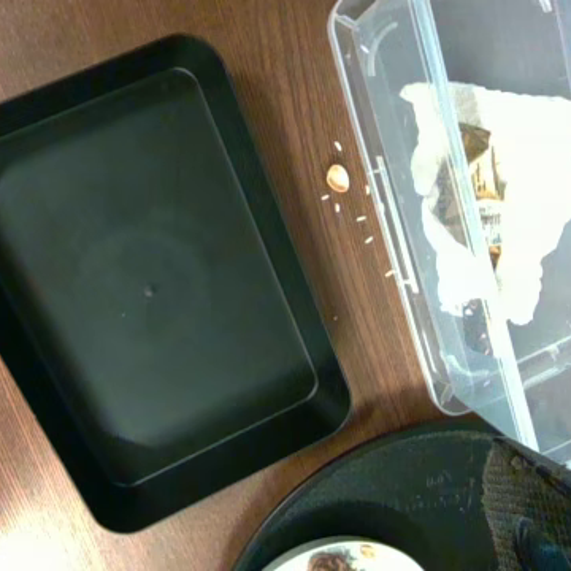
How far ahead of your fingertips is the shallow black tray at (89, 191), counting only the way the gripper faces in m? Tell me briefly. About 0.251 m.
side-to-side offset of the shallow black tray at (89, 191) from fingertips
In m, please. Tell me briefly. About 0.095 m to the left.
